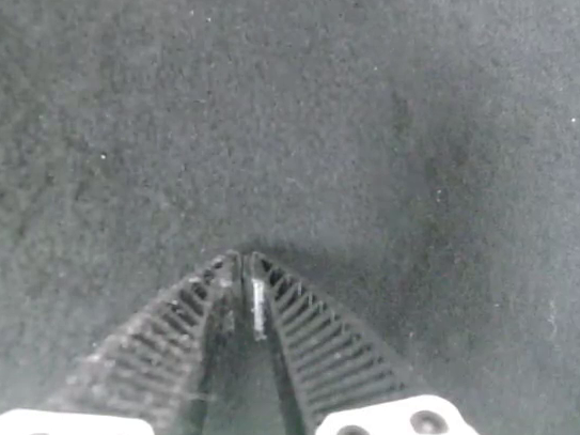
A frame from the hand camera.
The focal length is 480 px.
Based on this photo, what's the distance between the spot at pixel [484, 281] and the spot at pixel [119, 261]? Use centimeters.
10.7
Tell me the distance from the camera to the spot at pixel [246, 124]. Use centimeters.
13.2
How far off is the spot at pixel [35, 158] from whoever took this picture? Use centimeters.
11.9
Estimate depth: the spot at pixel [116, 300]. Use centimeters.
12.3
Tell me whether the spot at pixel [21, 108] is closer to the camera than the spot at pixel [484, 281].
Yes.
Find the distance between the spot at pixel [21, 108] and the spot at pixel [367, 210]. Use centimeters.
9.3
